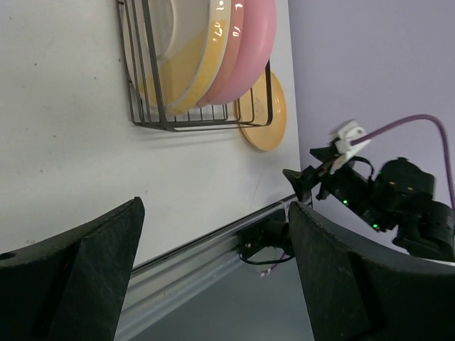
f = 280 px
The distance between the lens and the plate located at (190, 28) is 27.3 cm.
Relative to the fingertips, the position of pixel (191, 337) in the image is lower.
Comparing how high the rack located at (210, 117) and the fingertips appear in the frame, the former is higher.
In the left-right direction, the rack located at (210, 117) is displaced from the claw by 3.0 cm left.
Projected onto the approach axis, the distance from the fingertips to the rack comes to 35.0 cm.
